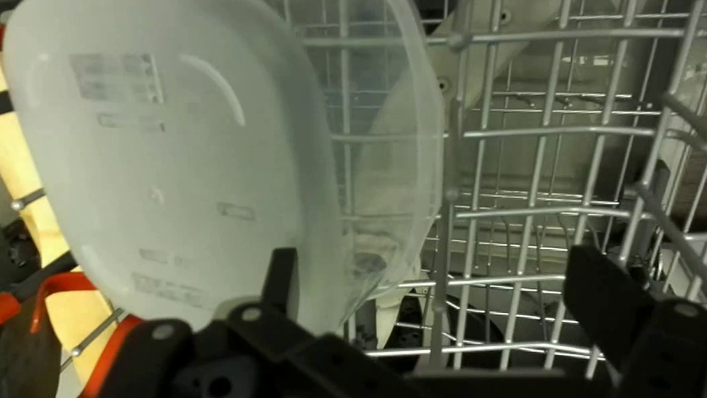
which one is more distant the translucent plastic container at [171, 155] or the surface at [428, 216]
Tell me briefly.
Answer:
the surface at [428, 216]
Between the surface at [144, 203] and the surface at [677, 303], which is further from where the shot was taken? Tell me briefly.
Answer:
It's the surface at [144, 203].
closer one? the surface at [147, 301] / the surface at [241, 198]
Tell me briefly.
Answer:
The surface at [241, 198] is nearer the lens.
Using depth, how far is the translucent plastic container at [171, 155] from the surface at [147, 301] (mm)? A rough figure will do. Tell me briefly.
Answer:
The distance is about 76mm.
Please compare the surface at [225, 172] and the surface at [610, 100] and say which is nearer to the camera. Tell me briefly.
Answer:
The surface at [225, 172] sits closer.
